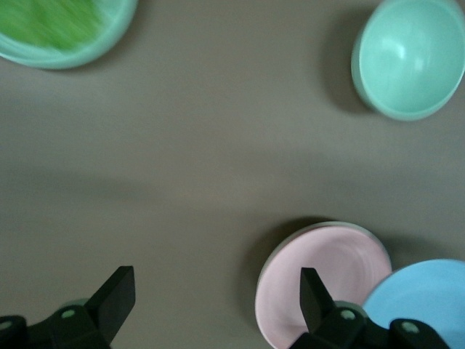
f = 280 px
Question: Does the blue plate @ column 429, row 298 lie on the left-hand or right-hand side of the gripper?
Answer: right

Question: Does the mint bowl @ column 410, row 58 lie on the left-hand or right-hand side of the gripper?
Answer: right

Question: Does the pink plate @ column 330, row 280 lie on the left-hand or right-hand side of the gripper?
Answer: right

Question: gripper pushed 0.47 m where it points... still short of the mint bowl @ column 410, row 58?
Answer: no

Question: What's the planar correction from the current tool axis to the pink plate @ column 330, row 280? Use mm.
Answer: 142 mm right and 98 mm down

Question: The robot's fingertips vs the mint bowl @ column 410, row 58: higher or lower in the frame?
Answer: lower

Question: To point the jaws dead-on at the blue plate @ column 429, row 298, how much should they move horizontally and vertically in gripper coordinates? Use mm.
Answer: 253 mm right and 105 mm down

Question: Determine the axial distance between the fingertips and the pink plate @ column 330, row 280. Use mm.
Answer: 213 mm

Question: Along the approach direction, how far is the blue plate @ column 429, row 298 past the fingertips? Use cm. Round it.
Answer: 18 cm

